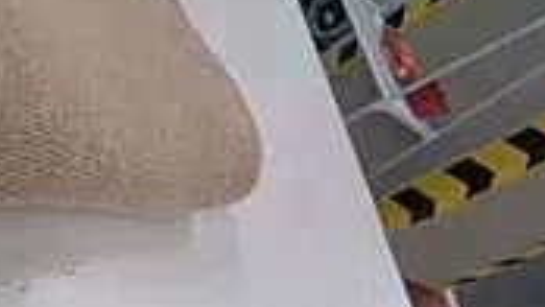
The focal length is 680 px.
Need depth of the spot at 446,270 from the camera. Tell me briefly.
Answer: Close to 276.4 centimetres.
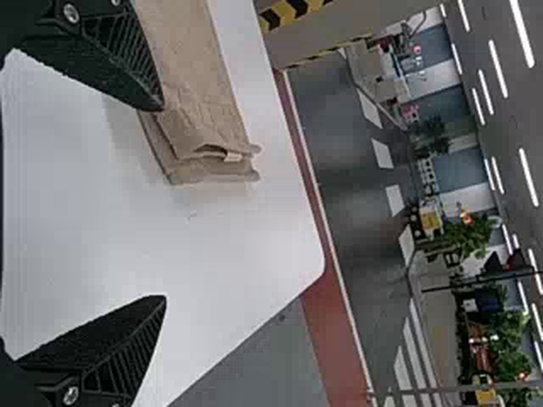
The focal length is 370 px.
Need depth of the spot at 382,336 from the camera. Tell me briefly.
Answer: Close to 393.2 centimetres.
